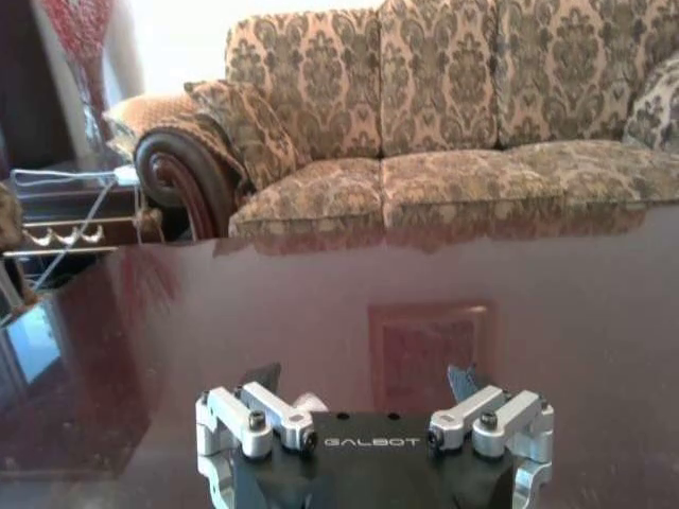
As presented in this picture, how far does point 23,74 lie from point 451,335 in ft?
8.176

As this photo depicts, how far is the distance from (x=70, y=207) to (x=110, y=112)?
19.20 inches

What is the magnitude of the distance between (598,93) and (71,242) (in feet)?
7.498

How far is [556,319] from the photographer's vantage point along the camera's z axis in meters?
0.453

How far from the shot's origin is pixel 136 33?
1940mm

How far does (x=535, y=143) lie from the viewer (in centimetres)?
155.7

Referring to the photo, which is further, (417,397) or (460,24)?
(460,24)

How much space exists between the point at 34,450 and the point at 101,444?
71 mm

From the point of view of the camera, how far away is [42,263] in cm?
143.9

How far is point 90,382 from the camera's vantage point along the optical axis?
17.14 inches

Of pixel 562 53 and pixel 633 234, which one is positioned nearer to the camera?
pixel 633 234

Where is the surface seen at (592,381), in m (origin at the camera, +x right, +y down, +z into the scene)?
(0.264, 0.097, 0.364)

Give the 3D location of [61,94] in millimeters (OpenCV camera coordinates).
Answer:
(-1709, -746, 2065)

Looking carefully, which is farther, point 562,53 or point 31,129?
point 31,129

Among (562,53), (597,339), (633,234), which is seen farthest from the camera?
(562,53)

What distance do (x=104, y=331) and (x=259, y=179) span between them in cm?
83.2

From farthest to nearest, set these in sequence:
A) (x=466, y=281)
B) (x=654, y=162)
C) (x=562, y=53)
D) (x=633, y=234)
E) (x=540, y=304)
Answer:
(x=562, y=53) > (x=654, y=162) > (x=633, y=234) > (x=466, y=281) > (x=540, y=304)

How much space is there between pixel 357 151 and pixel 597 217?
3.627ft

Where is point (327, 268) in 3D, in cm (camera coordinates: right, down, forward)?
(-3.0, 1.2, 63.1)

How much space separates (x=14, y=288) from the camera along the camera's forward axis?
998mm

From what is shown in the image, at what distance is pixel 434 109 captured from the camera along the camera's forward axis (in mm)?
1601

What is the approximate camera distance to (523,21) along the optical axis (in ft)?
4.975

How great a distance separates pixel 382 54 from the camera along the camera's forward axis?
1.619 m
